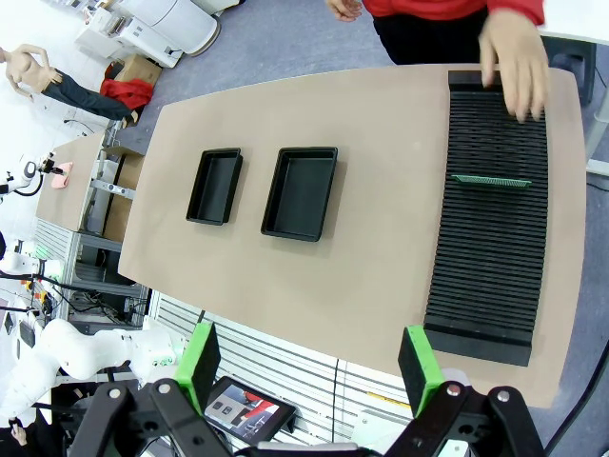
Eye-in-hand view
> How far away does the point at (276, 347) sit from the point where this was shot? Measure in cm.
Depth: 81.1 centimetres.
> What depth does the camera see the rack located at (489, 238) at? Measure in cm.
Depth: 47.7 centimetres.
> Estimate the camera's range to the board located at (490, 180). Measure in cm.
Close to 45.8 centimetres.
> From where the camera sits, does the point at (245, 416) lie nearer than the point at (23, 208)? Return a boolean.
true
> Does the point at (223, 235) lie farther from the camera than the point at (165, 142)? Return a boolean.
false
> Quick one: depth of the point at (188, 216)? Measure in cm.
Somewhere near 83.0 centimetres.
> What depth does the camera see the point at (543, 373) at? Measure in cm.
I'd say 40.5 centimetres.
